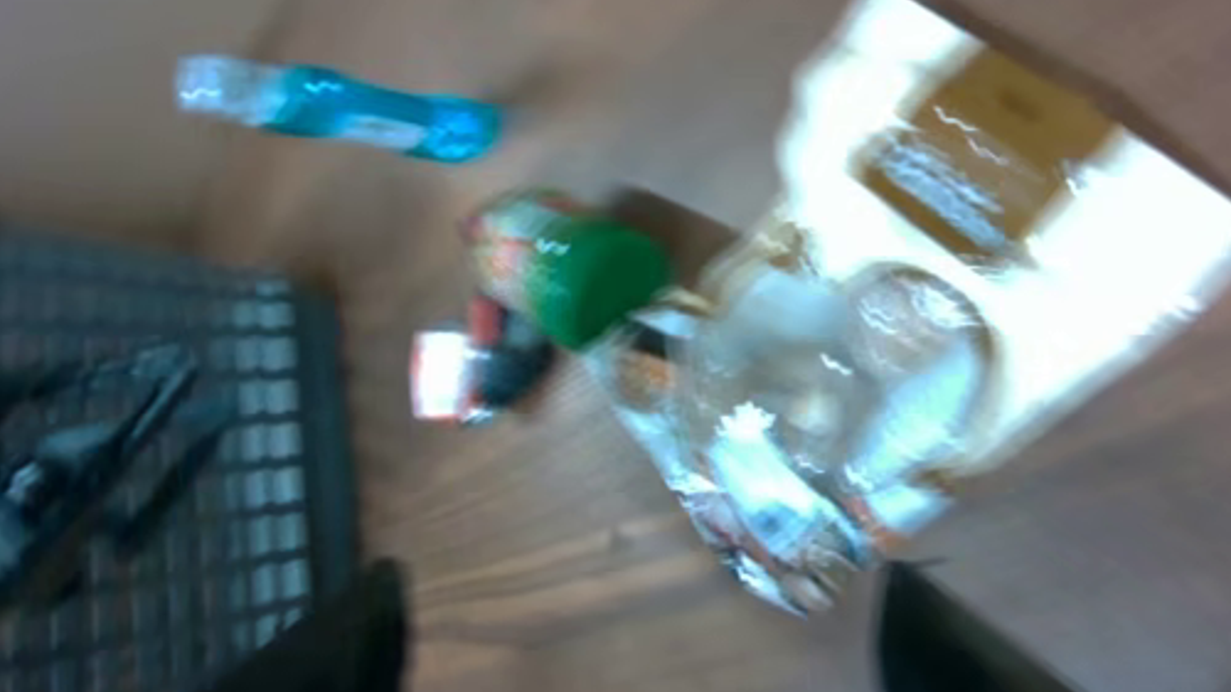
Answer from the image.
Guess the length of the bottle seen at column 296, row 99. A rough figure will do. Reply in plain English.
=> The maximum extent of the bottle seen at column 296, row 99 is roughly 7in.
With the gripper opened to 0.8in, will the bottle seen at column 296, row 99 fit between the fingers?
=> no
